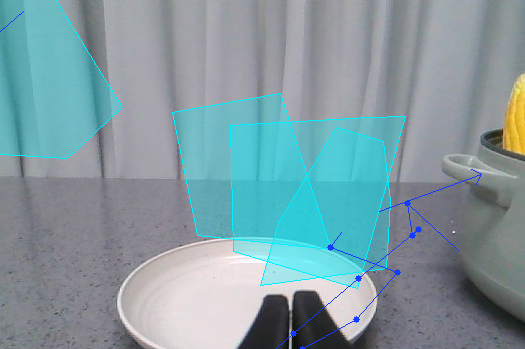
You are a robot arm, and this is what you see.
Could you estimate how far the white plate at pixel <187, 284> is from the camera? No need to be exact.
40 cm.
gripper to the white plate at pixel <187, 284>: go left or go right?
Left.
